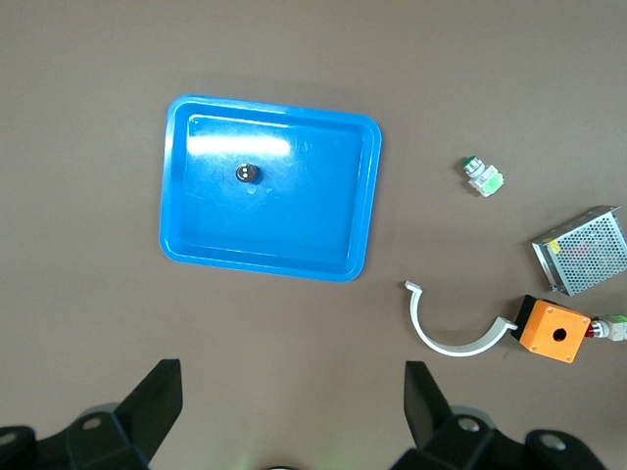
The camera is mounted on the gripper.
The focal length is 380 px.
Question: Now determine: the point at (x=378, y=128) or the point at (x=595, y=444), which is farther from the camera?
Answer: the point at (x=595, y=444)

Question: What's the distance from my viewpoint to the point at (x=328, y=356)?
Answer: around 66.4 cm

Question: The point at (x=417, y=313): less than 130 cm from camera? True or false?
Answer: true

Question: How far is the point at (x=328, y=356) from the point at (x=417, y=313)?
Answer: around 17.2 cm

